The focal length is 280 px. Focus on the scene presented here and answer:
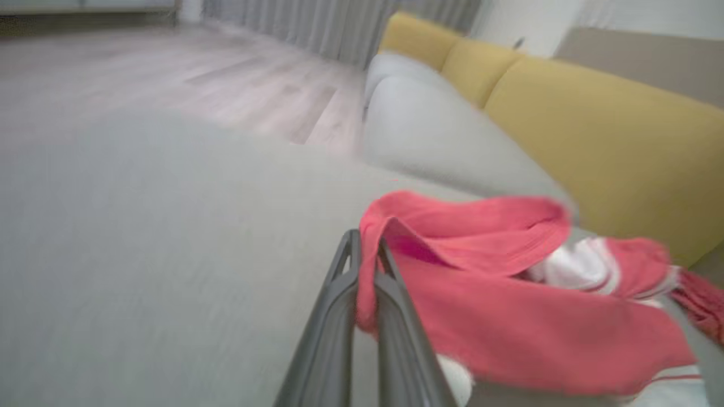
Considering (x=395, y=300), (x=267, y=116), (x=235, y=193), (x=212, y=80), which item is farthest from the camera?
(x=212, y=80)

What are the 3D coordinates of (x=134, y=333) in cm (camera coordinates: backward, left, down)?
(-16.4, 13.9, 7.2)

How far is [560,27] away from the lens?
60.99 inches

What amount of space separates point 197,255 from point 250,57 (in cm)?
252.0

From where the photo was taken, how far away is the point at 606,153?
74.4 cm

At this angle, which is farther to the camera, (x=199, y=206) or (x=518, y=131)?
(x=518, y=131)

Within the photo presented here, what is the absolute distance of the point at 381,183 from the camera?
15.54 inches

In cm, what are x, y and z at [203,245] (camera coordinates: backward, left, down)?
(-22.5, 12.9, 2.4)

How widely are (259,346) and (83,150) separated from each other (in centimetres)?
29.7

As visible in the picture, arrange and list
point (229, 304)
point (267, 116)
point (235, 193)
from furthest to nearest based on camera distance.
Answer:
1. point (267, 116)
2. point (235, 193)
3. point (229, 304)

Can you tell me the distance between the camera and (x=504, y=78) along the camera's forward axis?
1419 mm

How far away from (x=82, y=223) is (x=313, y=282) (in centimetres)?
18.9

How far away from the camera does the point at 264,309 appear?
199 millimetres

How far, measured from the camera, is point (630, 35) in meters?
1.102

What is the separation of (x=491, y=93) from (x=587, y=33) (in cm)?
53.4

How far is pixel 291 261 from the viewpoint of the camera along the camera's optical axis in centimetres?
23.7

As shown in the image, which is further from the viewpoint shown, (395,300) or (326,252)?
(326,252)

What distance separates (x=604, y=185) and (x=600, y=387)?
74.2 cm

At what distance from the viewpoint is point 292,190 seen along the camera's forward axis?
1.040 ft

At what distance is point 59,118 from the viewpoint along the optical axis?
87.9cm

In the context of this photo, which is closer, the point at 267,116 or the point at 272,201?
the point at 272,201

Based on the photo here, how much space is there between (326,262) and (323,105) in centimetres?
172.2

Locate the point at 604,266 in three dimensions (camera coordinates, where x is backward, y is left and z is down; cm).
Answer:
(-22.6, -20.5, 4.3)
